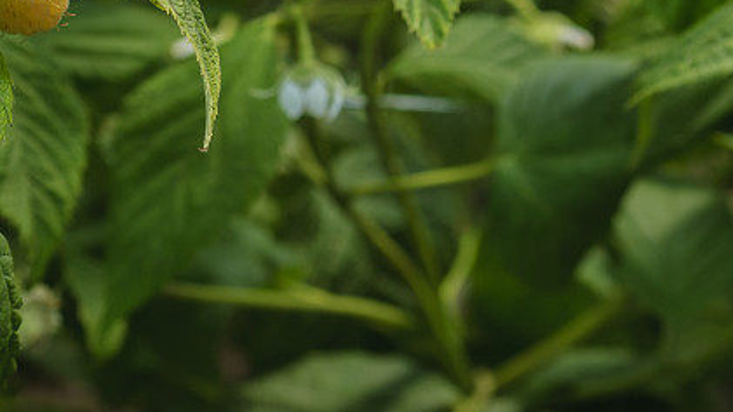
### How far off is the large green leaf near column 185, row 178 from whoever took this picture?
About 14in.

### i need the depth for the green stem near column 387, row 138
About 16in.

